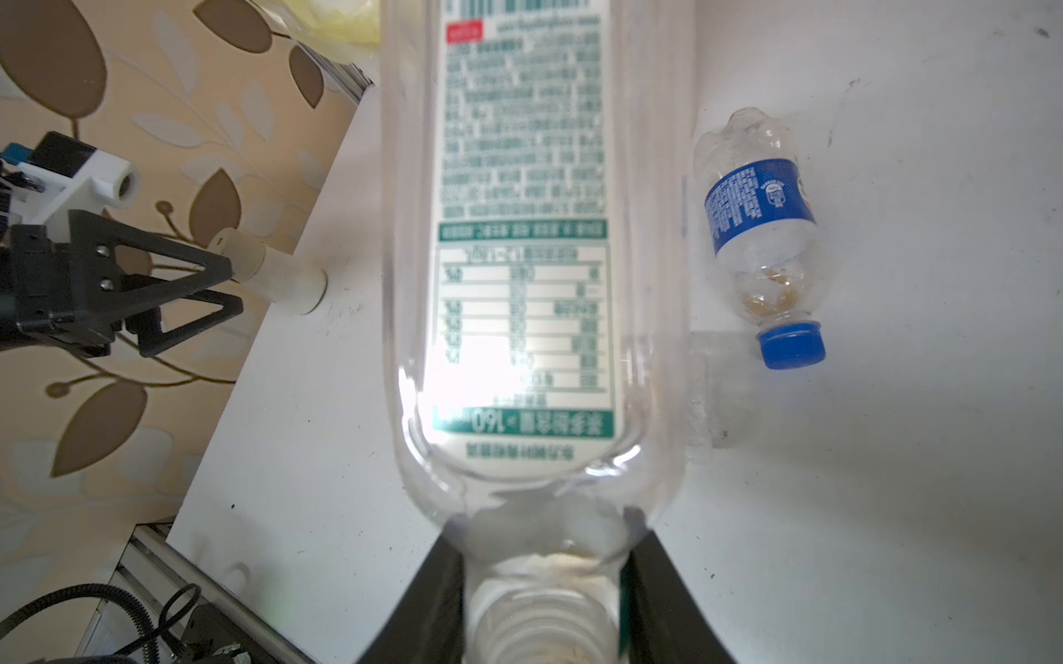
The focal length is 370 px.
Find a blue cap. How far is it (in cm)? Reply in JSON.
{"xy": [791, 344], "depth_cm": 20.6}
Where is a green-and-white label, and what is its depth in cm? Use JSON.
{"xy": [522, 409], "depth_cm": 7.1}
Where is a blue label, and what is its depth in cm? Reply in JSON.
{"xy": [754, 197], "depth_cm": 21.7}
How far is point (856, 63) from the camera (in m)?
0.281
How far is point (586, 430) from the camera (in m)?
0.069
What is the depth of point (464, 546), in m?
0.073
